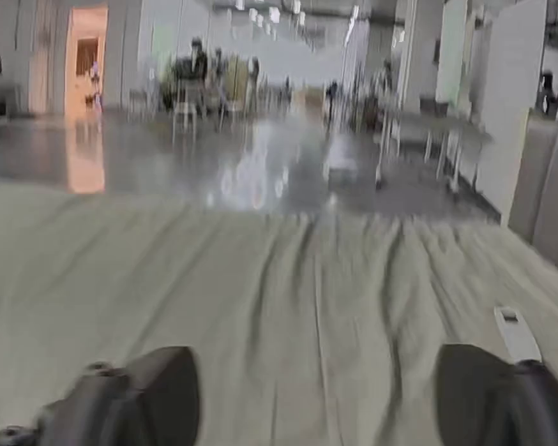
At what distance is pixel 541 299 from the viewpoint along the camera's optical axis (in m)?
0.595

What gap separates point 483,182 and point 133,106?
573.8 cm

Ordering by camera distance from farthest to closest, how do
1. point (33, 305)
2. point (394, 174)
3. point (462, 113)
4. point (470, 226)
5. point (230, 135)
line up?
point (230, 135)
point (394, 174)
point (462, 113)
point (470, 226)
point (33, 305)

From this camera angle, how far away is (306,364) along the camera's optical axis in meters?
0.471

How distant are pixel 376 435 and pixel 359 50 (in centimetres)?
747.4

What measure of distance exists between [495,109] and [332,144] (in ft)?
8.627

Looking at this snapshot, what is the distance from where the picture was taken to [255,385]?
431mm

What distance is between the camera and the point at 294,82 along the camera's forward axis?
7.169m

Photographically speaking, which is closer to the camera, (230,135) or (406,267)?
(406,267)

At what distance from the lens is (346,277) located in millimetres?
698

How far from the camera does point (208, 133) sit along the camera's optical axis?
5271 millimetres

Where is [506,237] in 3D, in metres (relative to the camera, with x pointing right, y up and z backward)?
(0.643, -0.050, -0.895)

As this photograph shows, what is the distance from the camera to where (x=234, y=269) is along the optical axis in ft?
2.308

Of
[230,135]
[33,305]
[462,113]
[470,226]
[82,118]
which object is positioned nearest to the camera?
[33,305]

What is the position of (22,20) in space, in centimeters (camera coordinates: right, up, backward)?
(-533.5, 387.6, -538.0)

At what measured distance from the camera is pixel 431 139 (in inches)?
179.98

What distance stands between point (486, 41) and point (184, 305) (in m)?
3.838

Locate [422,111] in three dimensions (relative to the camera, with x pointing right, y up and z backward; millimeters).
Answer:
(1469, 1143, -3397)

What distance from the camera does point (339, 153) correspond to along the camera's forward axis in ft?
14.989

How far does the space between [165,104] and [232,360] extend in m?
6.437

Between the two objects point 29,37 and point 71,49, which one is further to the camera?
point 71,49

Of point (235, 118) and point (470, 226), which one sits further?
point (235, 118)

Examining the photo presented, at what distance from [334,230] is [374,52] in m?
6.782
